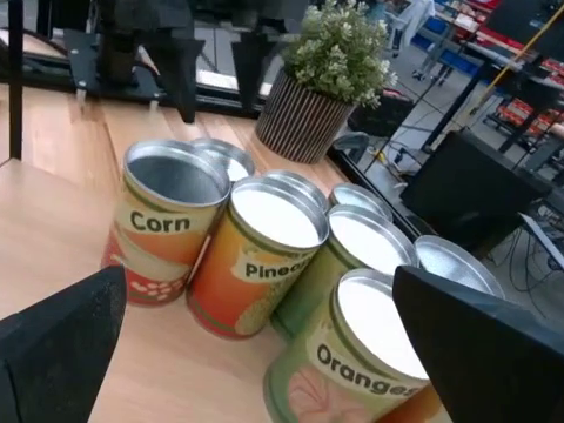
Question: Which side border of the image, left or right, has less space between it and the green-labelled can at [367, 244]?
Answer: Right

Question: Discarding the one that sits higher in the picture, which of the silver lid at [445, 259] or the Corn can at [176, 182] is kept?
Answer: The silver lid

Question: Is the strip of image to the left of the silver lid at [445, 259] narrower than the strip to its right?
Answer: No

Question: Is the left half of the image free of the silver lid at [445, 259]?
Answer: Yes

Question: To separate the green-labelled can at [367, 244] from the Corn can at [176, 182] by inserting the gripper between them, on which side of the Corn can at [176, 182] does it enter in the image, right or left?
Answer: Right

